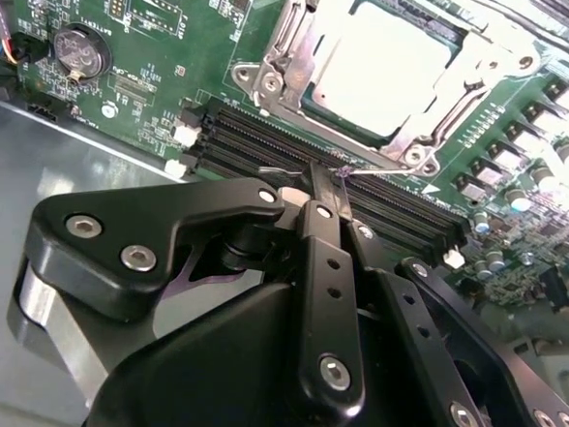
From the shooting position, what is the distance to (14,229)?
0.483 feet

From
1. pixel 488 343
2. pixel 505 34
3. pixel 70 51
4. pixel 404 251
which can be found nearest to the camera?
pixel 488 343

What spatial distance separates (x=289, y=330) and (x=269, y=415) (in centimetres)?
1.8

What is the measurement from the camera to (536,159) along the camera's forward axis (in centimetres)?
16.6

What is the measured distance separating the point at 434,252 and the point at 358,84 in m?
0.10

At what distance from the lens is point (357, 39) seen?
5.43 inches

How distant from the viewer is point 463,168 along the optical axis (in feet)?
0.58

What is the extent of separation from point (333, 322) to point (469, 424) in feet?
0.09

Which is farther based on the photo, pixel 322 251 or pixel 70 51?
pixel 70 51

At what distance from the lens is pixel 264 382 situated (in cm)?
6.4

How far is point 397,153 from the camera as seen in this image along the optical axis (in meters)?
0.17

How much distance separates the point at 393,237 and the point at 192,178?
0.368ft

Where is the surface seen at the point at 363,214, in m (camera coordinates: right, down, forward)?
(0.041, 0.000, 0.201)

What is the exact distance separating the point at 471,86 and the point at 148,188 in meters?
0.13

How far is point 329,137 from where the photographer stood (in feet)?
0.56

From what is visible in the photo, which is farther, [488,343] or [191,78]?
[191,78]

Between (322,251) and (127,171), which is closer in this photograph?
(322,251)

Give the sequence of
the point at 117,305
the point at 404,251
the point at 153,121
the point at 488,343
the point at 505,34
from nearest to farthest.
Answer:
the point at 117,305
the point at 488,343
the point at 505,34
the point at 153,121
the point at 404,251

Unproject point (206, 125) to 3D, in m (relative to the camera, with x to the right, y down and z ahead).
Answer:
(-0.033, -0.038, 0.164)

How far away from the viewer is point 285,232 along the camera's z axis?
0.11m

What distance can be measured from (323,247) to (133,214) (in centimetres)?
4.6

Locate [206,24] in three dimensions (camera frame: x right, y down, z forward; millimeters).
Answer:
(-31, -74, 150)

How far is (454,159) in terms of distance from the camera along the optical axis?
0.17m
